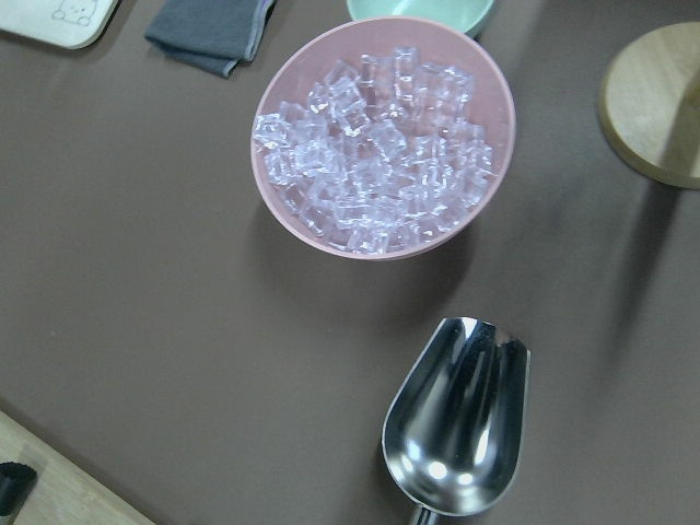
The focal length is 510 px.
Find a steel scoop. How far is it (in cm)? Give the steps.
Position in the image: (453, 423)
Edges: (387, 415), (521, 429)
Size in the image = sqrt((521 - 387)**2 + (429 - 415)**2) = 135 px
True size ~ 10.1 cm
Depth = focal length * true size / size in the image = 510 * 10.1 / 135 = 38.2 cm
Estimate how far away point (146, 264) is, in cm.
50.5
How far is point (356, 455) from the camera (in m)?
0.418
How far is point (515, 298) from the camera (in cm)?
42.3
